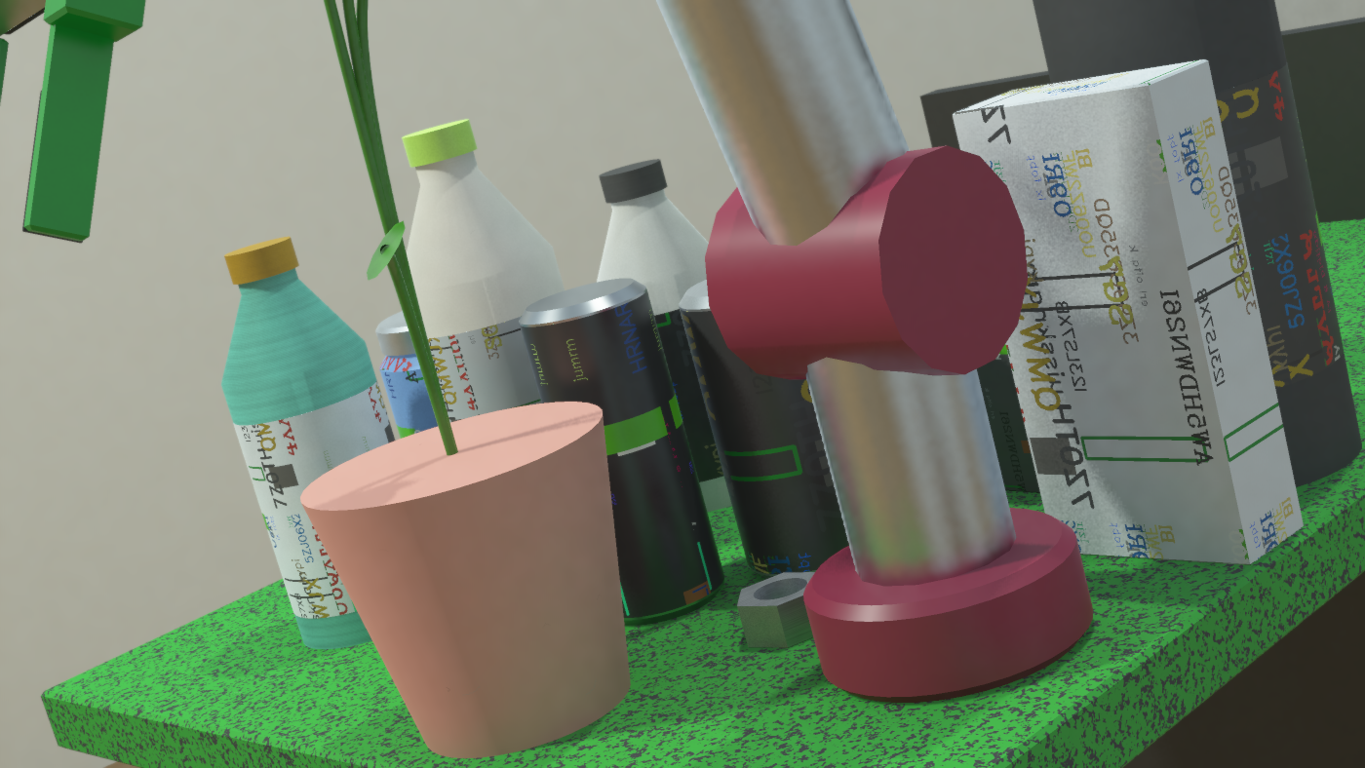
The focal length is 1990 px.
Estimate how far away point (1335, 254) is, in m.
1.116
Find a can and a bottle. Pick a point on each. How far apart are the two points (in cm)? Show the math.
Can: at (643, 441), depth ≈ 78.6 cm
Bottle: at (299, 422), depth ≈ 86.0 cm
Offset in the image plane ≈ 15.0 cm
Depth offset = 86.0 − 78.6 = 7.4 cm
Total distance = √(offset in the image plane² + depth offset²) = √(15.0² + 7.4²) = 16.7 cm
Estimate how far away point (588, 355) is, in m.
0.776
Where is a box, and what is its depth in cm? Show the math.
Location: (1139, 319)
Opposite edges: (1078, 80), (1177, 559)
Apparent size = √((1177 − 1078)² + (559 − 80)²) = 489 px
Actual size ≈ 17.5 cm
Depth = focal length × actual size / apparent size = 1990 × 17.5 / 489 = 71.2 cm
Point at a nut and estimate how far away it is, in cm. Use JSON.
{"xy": [775, 611], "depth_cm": 73.4}
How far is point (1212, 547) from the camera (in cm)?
70.5
